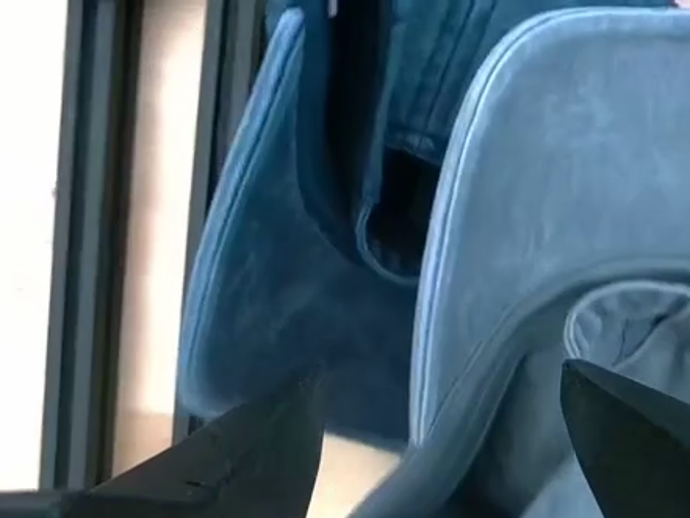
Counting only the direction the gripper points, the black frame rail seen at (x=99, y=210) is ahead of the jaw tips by 0.118 metres.
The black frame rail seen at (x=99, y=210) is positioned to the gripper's left.
